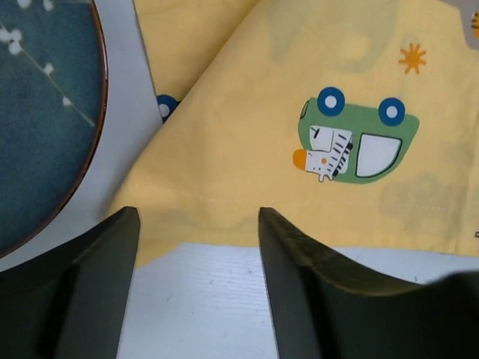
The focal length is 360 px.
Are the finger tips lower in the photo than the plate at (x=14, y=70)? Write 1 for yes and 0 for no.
1.

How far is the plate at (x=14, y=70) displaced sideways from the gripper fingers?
Left 9.8 cm.

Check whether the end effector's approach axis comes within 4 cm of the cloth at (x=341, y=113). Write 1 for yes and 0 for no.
0

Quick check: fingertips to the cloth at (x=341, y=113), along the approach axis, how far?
Roughly 9.1 cm.

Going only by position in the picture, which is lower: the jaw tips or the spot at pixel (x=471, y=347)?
The spot at pixel (x=471, y=347).

